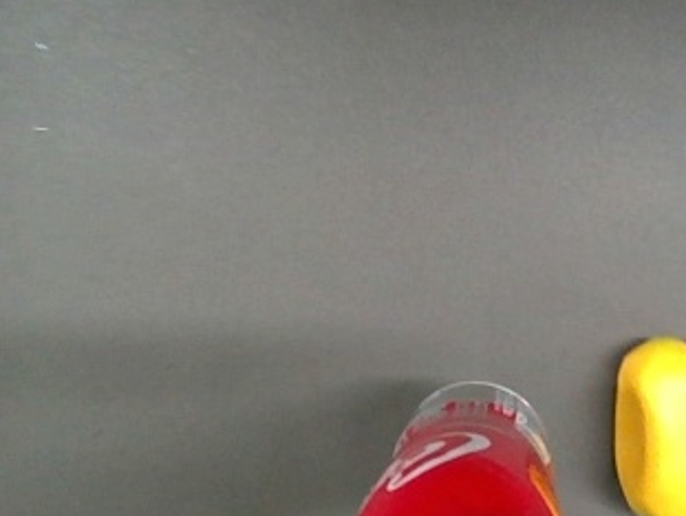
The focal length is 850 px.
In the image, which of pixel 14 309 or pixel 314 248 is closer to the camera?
pixel 314 248

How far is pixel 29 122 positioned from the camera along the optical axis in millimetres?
405

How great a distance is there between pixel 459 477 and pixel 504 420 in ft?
0.172

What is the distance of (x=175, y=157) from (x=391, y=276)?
10.8cm

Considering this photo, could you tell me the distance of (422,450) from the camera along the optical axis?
203 mm

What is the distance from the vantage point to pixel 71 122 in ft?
1.317

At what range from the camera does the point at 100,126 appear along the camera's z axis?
399mm

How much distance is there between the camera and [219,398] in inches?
15.81

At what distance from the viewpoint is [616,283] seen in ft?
1.195

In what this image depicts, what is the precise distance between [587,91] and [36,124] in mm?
242

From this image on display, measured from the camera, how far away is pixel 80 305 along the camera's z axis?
40.9 centimetres

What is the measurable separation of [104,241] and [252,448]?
11.5 cm

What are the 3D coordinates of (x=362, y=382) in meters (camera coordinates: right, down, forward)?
(0.010, 0.057, 0.389)

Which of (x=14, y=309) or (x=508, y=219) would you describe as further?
(x=14, y=309)

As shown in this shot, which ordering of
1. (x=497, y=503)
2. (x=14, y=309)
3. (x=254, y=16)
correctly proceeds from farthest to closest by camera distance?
(x=14, y=309) → (x=254, y=16) → (x=497, y=503)

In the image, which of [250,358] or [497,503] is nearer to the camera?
[497,503]

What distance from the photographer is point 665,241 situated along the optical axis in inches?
14.13

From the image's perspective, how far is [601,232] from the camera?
0.364 metres

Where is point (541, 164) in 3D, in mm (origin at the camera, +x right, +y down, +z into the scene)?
(87, -41, 366)

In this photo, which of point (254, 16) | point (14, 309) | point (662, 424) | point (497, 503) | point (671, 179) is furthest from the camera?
point (14, 309)

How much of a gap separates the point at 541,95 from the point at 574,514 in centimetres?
19.1

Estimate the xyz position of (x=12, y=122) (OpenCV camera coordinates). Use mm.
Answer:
(-143, -59, 406)

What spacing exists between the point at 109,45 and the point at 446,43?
146mm
